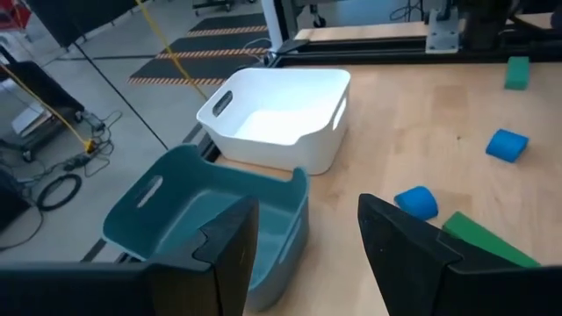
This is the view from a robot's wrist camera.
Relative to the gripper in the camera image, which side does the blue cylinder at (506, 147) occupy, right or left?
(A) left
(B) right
B
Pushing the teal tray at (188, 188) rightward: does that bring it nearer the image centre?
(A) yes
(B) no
A
